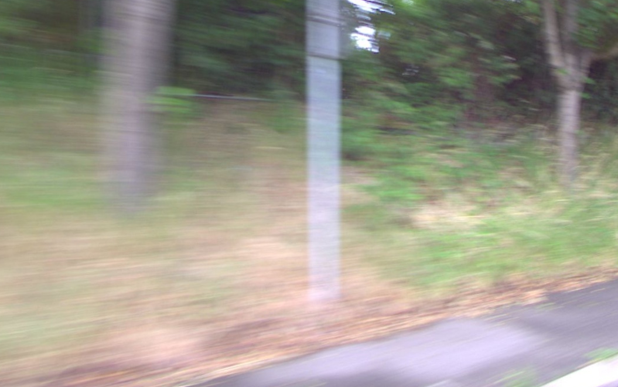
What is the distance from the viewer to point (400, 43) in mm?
9690

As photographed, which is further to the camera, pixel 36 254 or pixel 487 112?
pixel 487 112

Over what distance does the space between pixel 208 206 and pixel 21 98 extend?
7.12ft

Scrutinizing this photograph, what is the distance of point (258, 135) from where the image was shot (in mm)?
7540

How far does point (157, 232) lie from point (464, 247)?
3.81 meters

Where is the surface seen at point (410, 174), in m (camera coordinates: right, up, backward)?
(1.36, 0.24, -7.65)

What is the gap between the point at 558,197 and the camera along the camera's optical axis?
341 inches

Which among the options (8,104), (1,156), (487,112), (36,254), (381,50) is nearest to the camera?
(36,254)

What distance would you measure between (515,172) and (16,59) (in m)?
7.89

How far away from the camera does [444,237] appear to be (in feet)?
22.9

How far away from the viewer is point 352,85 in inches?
389

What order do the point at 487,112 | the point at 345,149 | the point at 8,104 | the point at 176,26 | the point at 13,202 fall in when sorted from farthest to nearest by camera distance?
the point at 487,112 → the point at 345,149 → the point at 176,26 → the point at 8,104 → the point at 13,202

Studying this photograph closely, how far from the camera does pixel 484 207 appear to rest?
8.34 meters

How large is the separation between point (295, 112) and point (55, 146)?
319 centimetres

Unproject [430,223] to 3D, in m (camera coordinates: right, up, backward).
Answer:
(1.53, -0.36, -7.22)

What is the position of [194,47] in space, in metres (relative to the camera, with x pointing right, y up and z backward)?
(-1.58, 1.96, -8.18)

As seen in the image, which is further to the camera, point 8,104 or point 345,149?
point 345,149

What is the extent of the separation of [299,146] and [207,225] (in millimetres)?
2309

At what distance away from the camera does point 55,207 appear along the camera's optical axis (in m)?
4.80

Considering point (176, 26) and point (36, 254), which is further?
point (176, 26)

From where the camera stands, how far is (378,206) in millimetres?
6661

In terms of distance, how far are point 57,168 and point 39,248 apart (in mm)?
1158

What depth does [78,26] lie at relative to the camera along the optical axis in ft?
23.8
